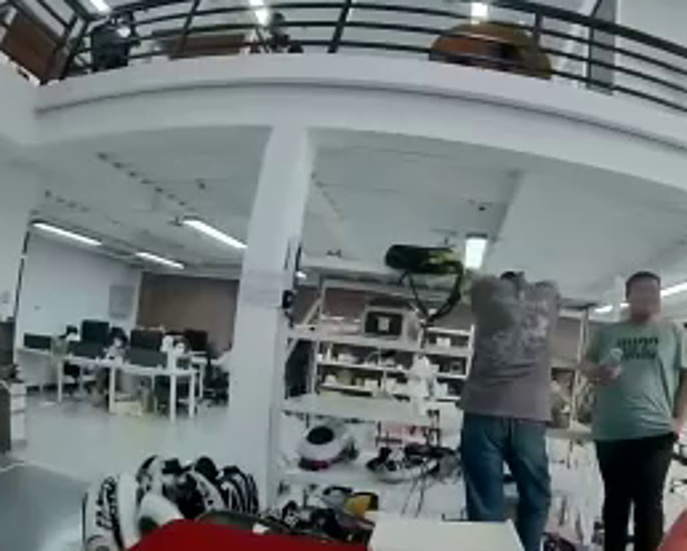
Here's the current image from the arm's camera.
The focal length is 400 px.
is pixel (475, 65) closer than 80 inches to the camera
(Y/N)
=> N
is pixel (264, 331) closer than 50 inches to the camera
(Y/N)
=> N
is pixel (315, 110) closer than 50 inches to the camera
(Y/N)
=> N
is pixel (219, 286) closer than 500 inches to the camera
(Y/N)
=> Y
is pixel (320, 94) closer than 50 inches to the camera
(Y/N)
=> N
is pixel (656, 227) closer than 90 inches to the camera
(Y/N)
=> N
